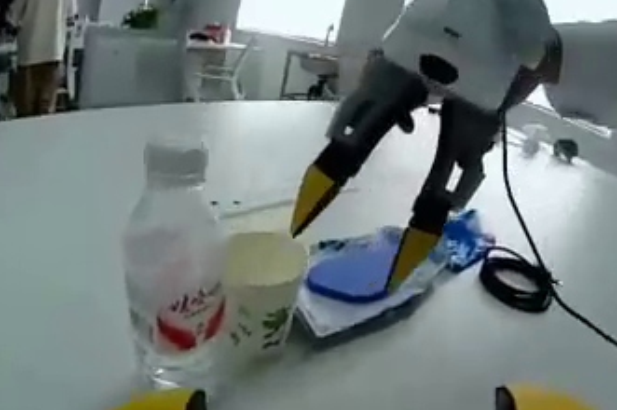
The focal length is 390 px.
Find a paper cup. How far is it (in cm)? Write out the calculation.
Position in the image: (267, 261)
Edges: (265, 233), (265, 355)
Span in the image = 355 - 233 = 122 px
True span ≈ 9.3 cm
Depth = focal length * true span / span in the image = 390 * 9.3 / 122 = 29.7 cm
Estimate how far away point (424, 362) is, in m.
0.322
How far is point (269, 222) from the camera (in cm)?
48.5
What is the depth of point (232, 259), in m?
0.265
